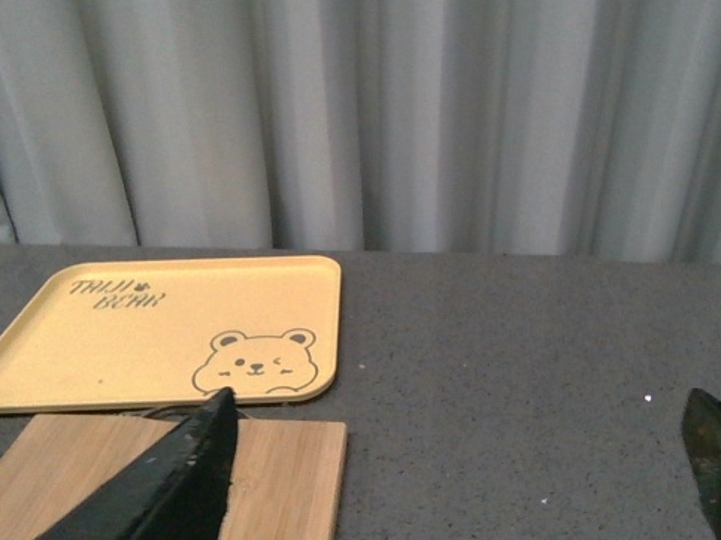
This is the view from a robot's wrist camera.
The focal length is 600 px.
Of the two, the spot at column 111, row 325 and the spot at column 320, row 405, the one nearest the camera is the spot at column 320, row 405.
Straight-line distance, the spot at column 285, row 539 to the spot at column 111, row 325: thirty-three centimetres.
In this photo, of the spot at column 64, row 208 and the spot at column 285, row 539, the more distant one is the spot at column 64, row 208.
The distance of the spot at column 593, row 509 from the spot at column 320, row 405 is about twenty-two centimetres.
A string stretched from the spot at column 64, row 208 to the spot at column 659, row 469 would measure sixty-seven centimetres.
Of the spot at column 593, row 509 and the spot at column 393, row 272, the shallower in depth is the spot at column 593, row 509.
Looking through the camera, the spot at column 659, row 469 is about forty-one centimetres away.
